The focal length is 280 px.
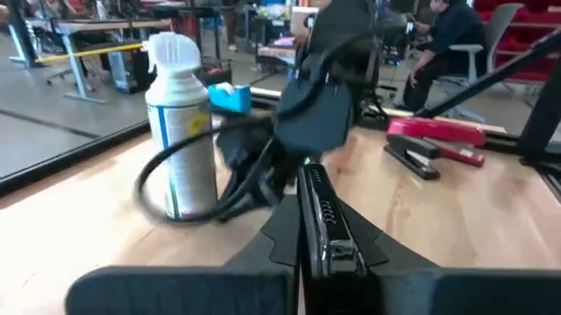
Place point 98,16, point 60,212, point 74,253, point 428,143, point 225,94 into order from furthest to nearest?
point 98,16 → point 225,94 → point 428,143 → point 60,212 → point 74,253

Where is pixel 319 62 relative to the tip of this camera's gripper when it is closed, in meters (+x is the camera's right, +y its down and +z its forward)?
(0.021, -0.100, 0.126)

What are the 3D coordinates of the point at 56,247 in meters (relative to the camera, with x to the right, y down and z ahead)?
(-0.251, 0.097, 0.313)

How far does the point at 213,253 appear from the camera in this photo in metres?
0.32

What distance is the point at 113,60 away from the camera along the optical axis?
307.3 centimetres

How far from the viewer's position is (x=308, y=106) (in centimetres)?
23.8

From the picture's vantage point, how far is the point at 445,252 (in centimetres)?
33.2

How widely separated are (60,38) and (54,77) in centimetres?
113.2

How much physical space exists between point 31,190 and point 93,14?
3.29 m

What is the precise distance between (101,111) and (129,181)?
277.2 centimetres

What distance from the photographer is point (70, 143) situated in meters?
2.12

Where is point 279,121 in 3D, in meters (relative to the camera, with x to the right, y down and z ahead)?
(-0.003, -0.034, 0.248)

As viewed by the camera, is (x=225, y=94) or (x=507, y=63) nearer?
(x=507, y=63)

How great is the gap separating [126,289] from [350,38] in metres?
0.29

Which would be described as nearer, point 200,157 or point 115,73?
point 200,157

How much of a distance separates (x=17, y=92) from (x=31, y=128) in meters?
1.19

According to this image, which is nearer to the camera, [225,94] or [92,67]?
[225,94]

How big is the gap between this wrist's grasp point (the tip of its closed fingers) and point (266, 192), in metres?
0.20

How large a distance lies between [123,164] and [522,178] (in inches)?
27.19

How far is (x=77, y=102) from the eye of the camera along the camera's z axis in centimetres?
289.2

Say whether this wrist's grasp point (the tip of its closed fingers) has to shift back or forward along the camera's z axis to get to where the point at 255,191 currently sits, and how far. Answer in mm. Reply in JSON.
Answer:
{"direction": "forward", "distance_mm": 201}

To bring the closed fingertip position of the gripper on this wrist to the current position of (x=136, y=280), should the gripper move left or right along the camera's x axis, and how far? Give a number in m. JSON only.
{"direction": "left", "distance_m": 0.029}

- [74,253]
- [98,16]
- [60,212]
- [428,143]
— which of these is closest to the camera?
[74,253]

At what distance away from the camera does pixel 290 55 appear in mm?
2054

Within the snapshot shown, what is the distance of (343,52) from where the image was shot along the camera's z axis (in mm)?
273

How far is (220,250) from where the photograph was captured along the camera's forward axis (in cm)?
32.0

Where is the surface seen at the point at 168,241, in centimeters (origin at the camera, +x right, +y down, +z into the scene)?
(-13.2, 9.5, 32.8)
